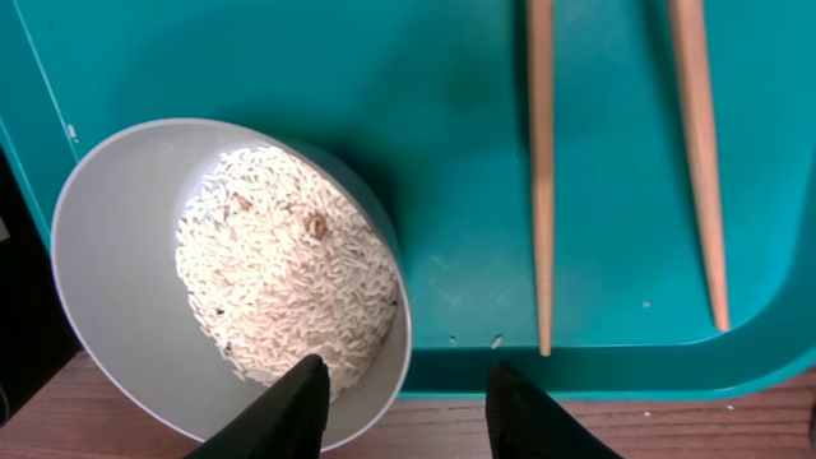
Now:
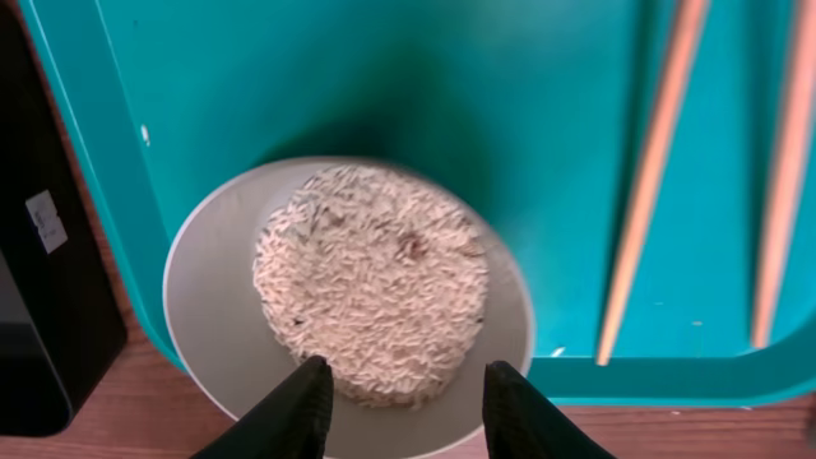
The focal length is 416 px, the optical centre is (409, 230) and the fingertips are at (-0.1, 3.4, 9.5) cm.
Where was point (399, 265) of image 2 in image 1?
[307, 247]
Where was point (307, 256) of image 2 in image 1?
[223, 243]
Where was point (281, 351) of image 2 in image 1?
[206, 342]
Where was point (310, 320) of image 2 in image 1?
[229, 309]
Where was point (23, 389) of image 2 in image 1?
out of view
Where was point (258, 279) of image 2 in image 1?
[181, 269]
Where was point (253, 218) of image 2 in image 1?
[169, 204]
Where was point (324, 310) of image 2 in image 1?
[241, 297]
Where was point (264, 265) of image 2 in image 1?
[186, 255]
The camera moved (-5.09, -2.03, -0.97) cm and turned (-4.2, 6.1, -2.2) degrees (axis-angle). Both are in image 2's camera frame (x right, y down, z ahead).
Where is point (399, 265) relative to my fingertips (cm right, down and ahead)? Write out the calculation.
Same point in image 1: (307, 247)
Lens distortion: small
Without the rotation = (307, 247) rotated by (4.2, -6.1, 2.2) degrees = (259, 212)
Parallax in x = 259 - 399 = -140 px
Pixels from centre = 259 - 409 = -150 px
Depth = (focal length · move right - pixels from centre · move ahead) / parallax = (416 · (-5.09) - (-150) · (-0.97)) / (-140) = (-2117.44 - 145.5) / (-140) = -2262.94 / (-140) = 16.2 cm
Right of the camera = (x - centre x) · depth / focal length = (399 - 409) · 16.2 / 416 = -0.4 cm
Down from the camera = (y - centre y) · depth / focal length = (265 - 230) · 16.2 / 416 = 1.4 cm
Offset = (right, down, depth) - fingertips = (-0.4, 1.4, 16.2) - (-0.1, 3.4, 9.5) = (-0.3, -2.0, 6.7) cm
Between the fingers? no
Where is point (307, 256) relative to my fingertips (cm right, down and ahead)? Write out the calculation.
Same point in image 1: (223, 243)
Lens distortion: small
Without the rotation = (223, 243) rotated by (4.2, -6.1, 2.2) degrees = (167, 204)
Parallax in x = 167 - 307 = -140 px
Pixels from centre = 167 - 409 = -242 px
Depth = (focal length · move right - pixels from centre · move ahead) / parallax = (416 · (-5.09) - (-242) · (-0.97)) / (-140) = (-2117.44 - 234.74) / (-140) = -2352.18 / (-140) = 16.8 cm
Right of the camera = (x - centre x) · depth / focal length = (307 - 409) · 16.8 / 416 = -4.1 cm
Down from the camera = (y - centre y) · depth / focal length = (256 - 230) · 16.8 / 416 = 1.1 cm
Offset = (right, down, depth) - fingertips = (-4.1, 1.1, 16.8) - (-0.1, 3.4, 9.5) = (-4.0, -2.3, 7.3) cm
Between the fingers? no
